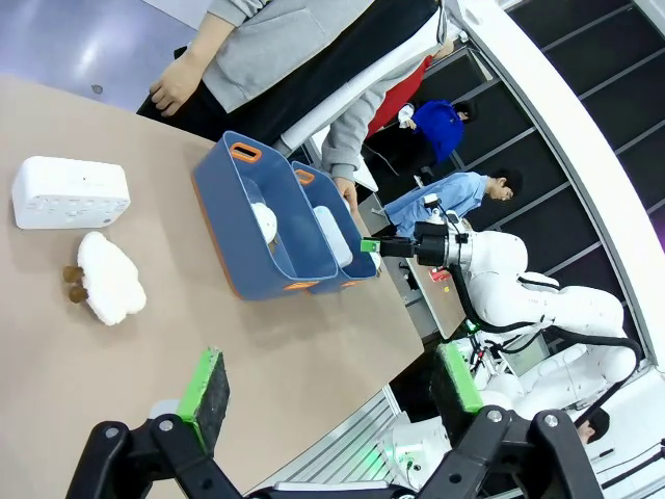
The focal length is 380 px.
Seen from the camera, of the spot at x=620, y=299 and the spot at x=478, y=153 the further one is the spot at x=478, y=153.
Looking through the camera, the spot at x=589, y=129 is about three hundred sixty-nine centimetres away.
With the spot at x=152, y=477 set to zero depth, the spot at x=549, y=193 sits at four hundred eleven centimetres.
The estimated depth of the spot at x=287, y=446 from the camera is forty-eight centimetres.
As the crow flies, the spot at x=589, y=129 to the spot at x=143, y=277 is four hundred ninety-six centimetres.
